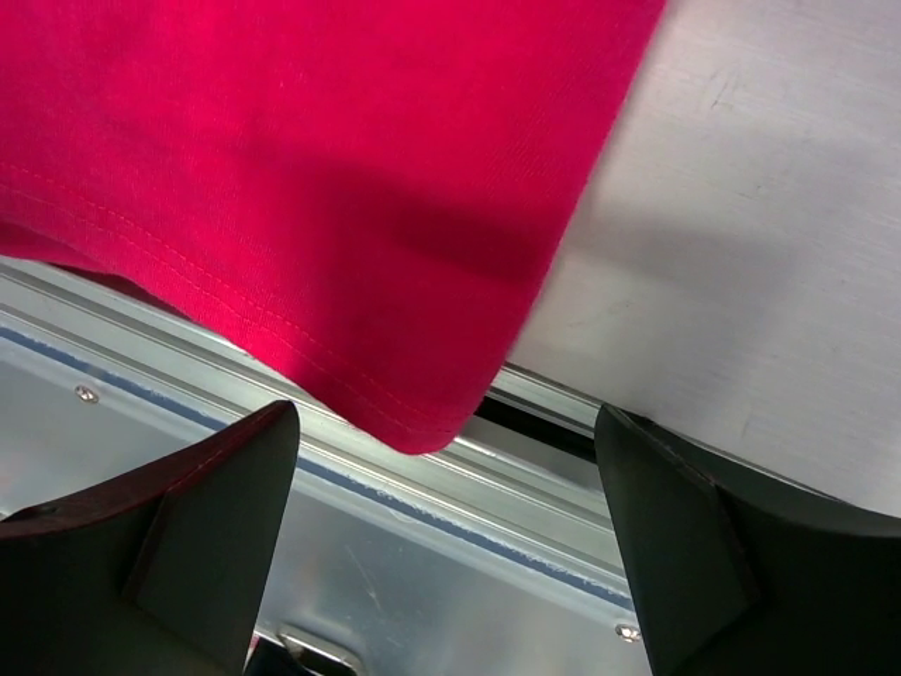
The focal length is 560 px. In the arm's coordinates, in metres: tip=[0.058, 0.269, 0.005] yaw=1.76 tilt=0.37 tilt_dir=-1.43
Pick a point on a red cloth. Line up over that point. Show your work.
Red cloth: pixel (342, 179)
Where the gripper would land: (436, 405)
Error right in the image ≈ -0.018 m
Error up in the image ≈ 0.066 m
Image right, in the arm's axes = (cos(yaw), sin(yaw)) = (cos(1.76), sin(1.76)) = (-0.188, 0.982)
Image up, in the arm's axes = (-sin(yaw), cos(yaw)) = (-0.982, -0.188)
Move = error right × image right + error up × image up = -0.018 × (-0.188, 0.982) + 0.066 × (-0.982, -0.188) = (-0.061, -0.030) m
Goal = tip + move = (0.058, 0.269) + (-0.061, -0.030) = (-0.003, 0.239) m
Distance to move = √((-0.061)² + (-0.030)²) = 0.068 m
Already lined up (within 0.02 m)? 0.068 ≥ 0.02, so no
